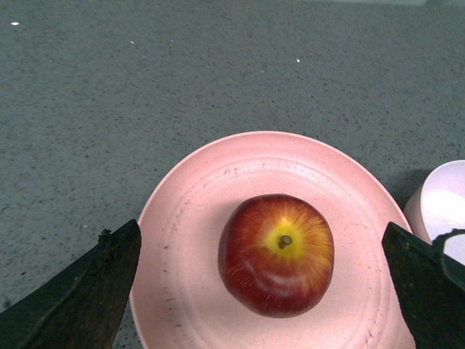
For the bowl at (434,210) to reach the apple, which depth direction relative to the camera is needed: farther or closer?
Answer:
closer
Along the gripper's pointing axis, does a displacement of 8.3 cm leave the fingertips short of the plane level with the plate at (183,307)? True or false?
Answer:
false
Centring the bowl at (434,210) horizontally in the frame: does it need to travel right or left?
Answer:
left
Which way should the gripper move sideways to line up with the apple, left or right?
Answer:
right
